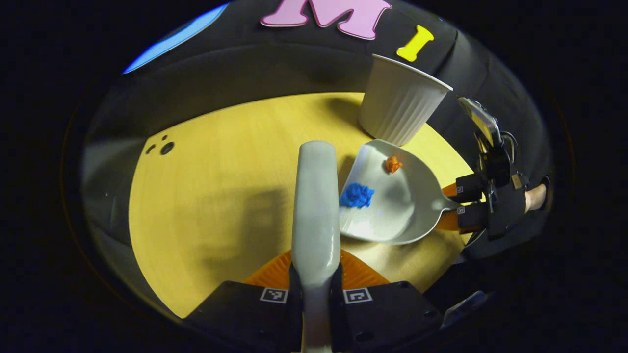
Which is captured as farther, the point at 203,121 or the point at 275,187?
the point at 203,121

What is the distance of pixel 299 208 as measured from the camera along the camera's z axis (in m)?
0.117

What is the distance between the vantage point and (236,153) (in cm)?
27.0

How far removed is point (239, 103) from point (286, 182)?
1.134 feet

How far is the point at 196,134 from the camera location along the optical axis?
0.296m

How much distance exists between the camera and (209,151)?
0.268 m

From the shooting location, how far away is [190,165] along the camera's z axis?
0.789 ft

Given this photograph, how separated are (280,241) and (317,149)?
0.145 m

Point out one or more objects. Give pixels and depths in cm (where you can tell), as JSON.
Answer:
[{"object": "dustpan", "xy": [398, 211]}, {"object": "blue wad", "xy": [356, 194]}, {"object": "white ribbed garbage bin", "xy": [400, 100]}, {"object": "small pale broom", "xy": [317, 206], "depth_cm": 11.7}, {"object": "round yellow table", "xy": [221, 195], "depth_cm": 21.7}]

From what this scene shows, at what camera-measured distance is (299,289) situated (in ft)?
0.246

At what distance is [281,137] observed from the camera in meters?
0.306

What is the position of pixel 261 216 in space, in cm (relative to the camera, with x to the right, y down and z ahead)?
(-7.5, 6.0, 21.0)

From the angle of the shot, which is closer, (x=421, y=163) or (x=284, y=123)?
(x=421, y=163)

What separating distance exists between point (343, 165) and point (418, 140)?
28.5 cm

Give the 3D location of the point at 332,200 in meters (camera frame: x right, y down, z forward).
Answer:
(0.015, 0.019, 0.121)

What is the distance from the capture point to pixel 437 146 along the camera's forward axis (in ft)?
1.259

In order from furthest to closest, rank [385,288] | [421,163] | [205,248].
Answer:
1. [421,163]
2. [205,248]
3. [385,288]

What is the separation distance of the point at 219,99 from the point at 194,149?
0.642ft
